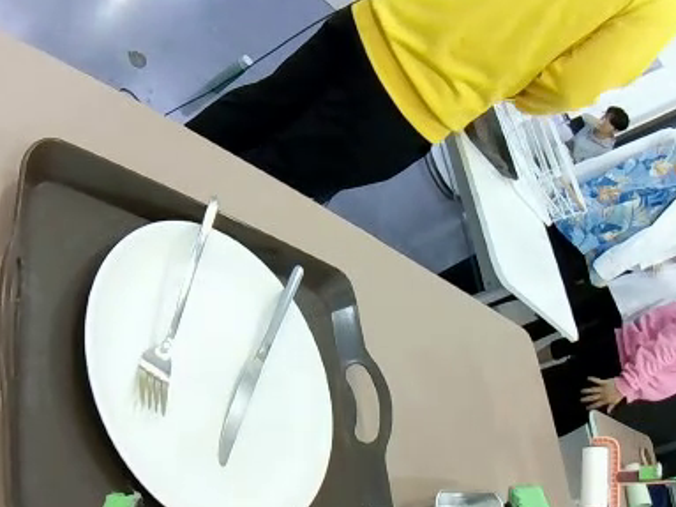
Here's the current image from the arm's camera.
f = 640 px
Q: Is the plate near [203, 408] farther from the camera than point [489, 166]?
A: No.
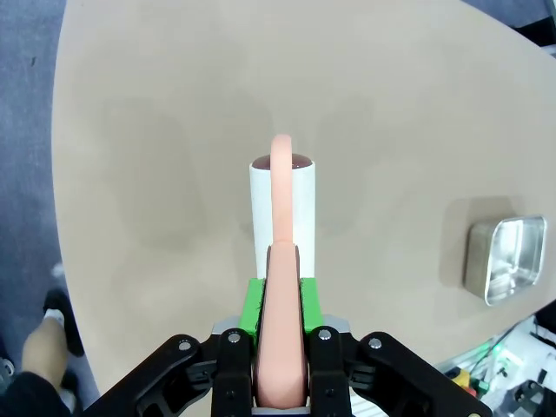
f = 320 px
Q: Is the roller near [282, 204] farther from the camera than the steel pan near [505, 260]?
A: No.
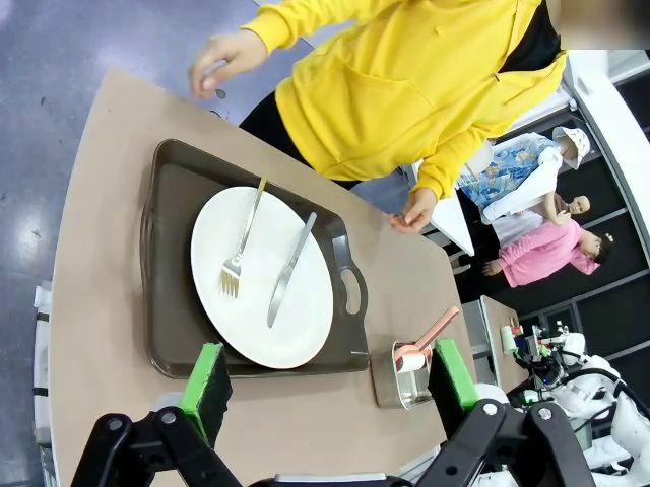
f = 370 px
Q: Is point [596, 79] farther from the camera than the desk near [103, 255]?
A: Yes.
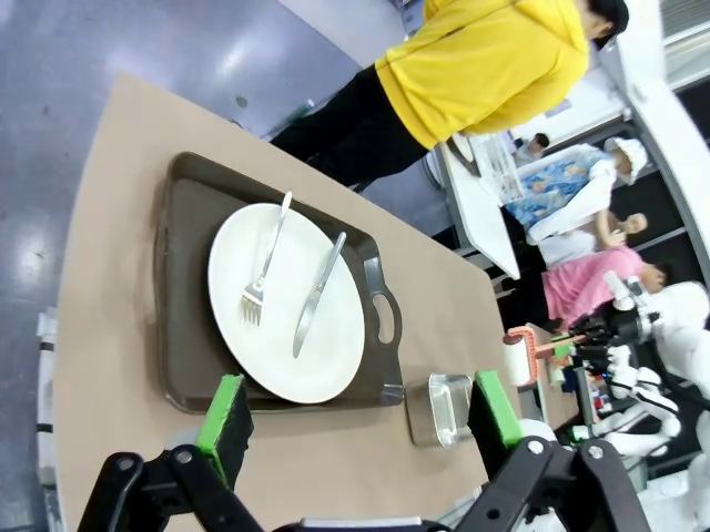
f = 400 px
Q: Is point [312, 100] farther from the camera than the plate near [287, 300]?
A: Yes.
